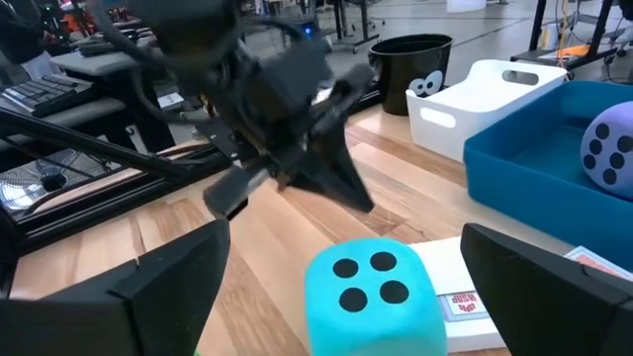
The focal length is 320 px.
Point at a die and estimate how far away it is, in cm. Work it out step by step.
Location: (372, 303)
Endpoints: (306, 297), (436, 297)
Span in the image = 436 - 306 = 130 px
Real span ≈ 7.9 cm
Depth = focal length · real span / span in the image = 320 · 7.9 / 130 = 19.4 cm
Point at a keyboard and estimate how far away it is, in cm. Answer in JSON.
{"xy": [46, 95], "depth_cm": 79.5}
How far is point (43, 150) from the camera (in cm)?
66.1
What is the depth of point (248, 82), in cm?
23.2
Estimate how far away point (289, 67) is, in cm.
20.8
